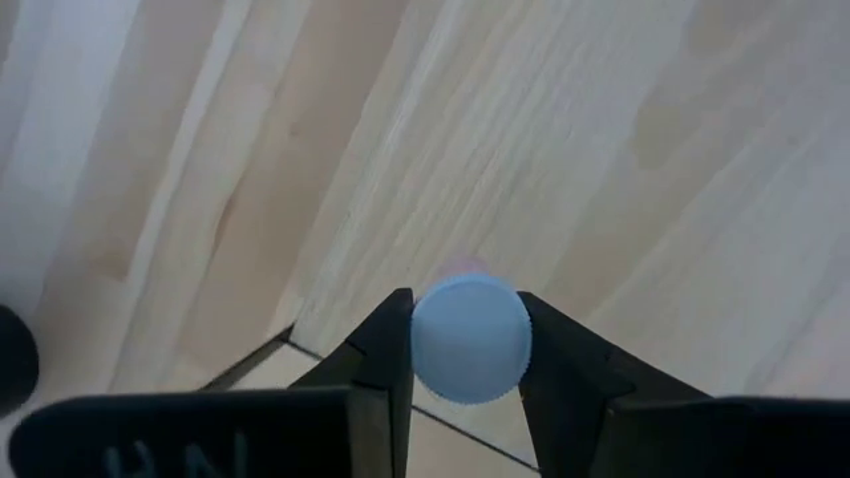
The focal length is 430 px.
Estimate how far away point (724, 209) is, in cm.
17.6
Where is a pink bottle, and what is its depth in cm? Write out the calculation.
Pixel: (470, 337)
Endpoints: (432, 392), (509, 285)
Apparent size = sqrt((509 - 432)**2 + (392 - 285)**2) = 132 px
Physical size ~ 2.8 cm
Distance = focal length * physical size / apparent size = 430 * 2.8 / 132 = 9.1 cm
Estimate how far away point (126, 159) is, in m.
0.251
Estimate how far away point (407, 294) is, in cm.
10.6
